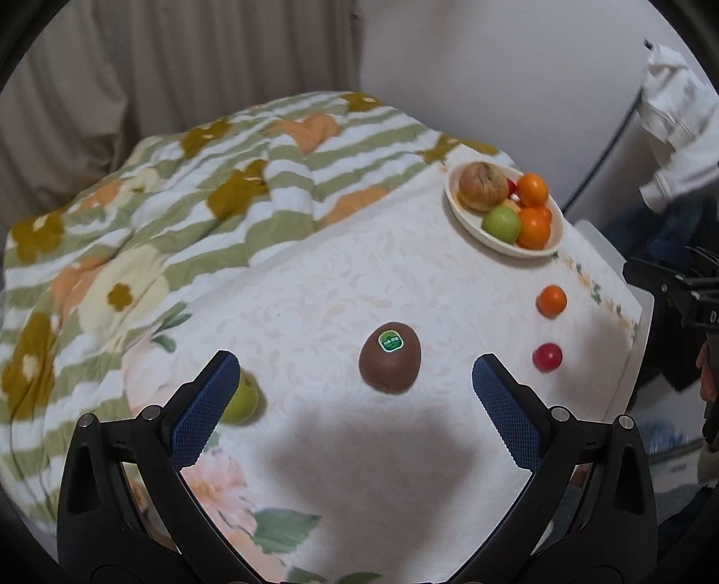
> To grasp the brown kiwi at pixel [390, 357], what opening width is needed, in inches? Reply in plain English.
The breadth of the brown kiwi at pixel [390, 357] is about 2.0 in.
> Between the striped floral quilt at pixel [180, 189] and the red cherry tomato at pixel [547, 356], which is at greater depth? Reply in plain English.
In terms of distance to the camera, between the striped floral quilt at pixel [180, 189] and the red cherry tomato at pixel [547, 356] the larger belongs to the striped floral quilt.
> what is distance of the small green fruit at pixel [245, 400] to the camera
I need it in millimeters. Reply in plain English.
The depth of the small green fruit at pixel [245, 400] is 193 mm.
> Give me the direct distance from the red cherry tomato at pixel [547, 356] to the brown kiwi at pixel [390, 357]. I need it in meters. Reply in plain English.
The distance from the red cherry tomato at pixel [547, 356] to the brown kiwi at pixel [390, 357] is 0.173 m.
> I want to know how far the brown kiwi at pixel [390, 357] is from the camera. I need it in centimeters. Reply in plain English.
From the lens, the brown kiwi at pixel [390, 357] is about 21.3 cm away.
